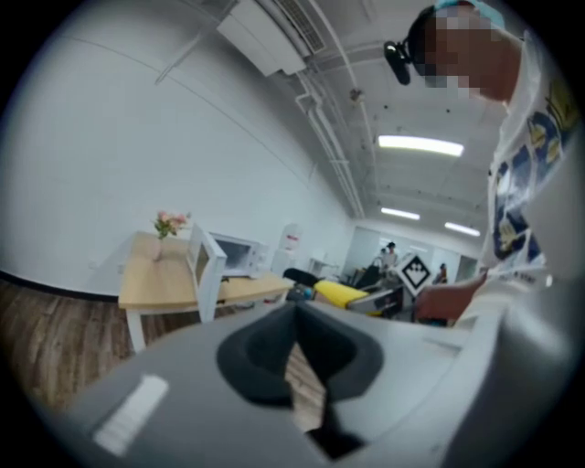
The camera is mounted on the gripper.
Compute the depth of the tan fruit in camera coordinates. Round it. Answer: There isn't a tan fruit in this view.
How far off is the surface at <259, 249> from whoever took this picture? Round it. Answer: It's 0.9 meters away.
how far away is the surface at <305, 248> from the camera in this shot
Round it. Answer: 3.0 meters.
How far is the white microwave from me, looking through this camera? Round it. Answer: Approximately 0.9 meters.
